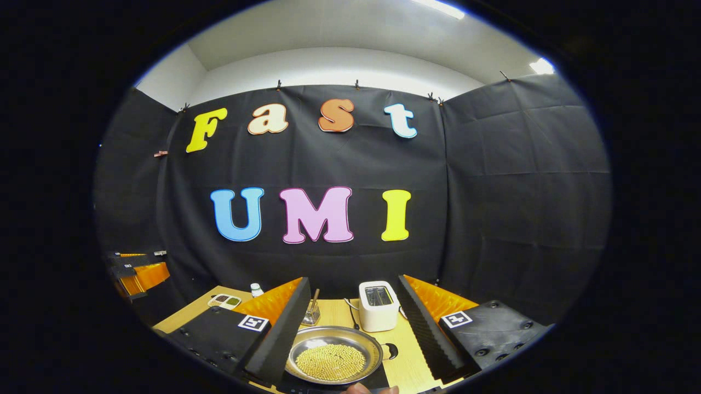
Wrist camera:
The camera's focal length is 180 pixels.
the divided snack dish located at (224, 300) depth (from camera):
591 mm
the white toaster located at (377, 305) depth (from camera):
494 mm
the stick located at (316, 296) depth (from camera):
626 mm
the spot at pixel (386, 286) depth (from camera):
631 mm
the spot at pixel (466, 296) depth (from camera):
770 mm
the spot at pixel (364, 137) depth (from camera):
1009 mm
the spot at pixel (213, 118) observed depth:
798 mm
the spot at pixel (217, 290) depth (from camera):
694 mm
